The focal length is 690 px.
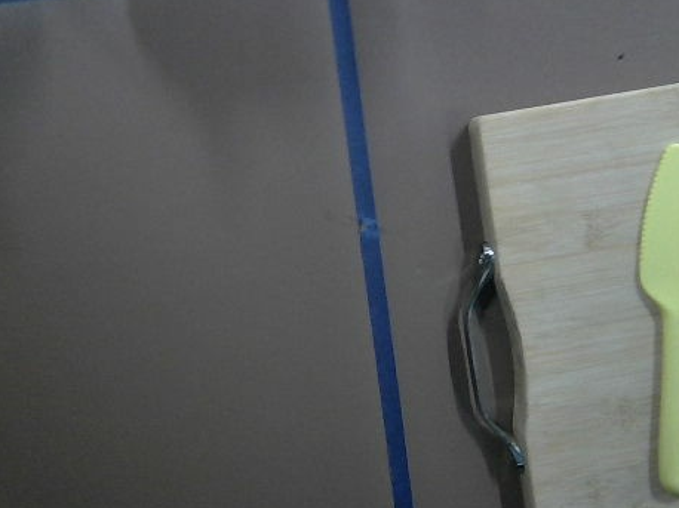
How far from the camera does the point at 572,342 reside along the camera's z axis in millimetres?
344

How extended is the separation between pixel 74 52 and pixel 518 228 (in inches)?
9.13

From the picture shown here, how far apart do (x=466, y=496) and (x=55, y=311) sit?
228mm

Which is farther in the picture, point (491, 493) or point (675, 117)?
point (491, 493)

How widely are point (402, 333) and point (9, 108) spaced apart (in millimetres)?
223

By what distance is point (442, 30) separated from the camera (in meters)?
0.339

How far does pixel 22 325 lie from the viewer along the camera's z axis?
0.340m

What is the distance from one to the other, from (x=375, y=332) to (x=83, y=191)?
0.161 meters

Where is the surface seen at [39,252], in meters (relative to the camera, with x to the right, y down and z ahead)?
(-0.148, -0.001, 0.338)

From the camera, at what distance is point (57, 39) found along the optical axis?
0.329m

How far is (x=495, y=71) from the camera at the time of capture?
1.122 feet

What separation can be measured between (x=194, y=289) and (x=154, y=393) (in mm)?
56

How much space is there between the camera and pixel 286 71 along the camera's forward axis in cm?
33.6

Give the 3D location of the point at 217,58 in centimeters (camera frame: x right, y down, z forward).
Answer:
(-6.0, -9.6, 33.4)

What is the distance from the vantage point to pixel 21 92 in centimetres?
33.0

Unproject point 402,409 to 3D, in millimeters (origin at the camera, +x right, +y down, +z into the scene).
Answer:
(32, 79, 355)

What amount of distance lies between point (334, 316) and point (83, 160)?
14.6 cm

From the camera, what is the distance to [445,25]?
0.339 metres

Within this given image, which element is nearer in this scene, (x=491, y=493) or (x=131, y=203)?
(x=131, y=203)

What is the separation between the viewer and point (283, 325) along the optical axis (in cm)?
34.8
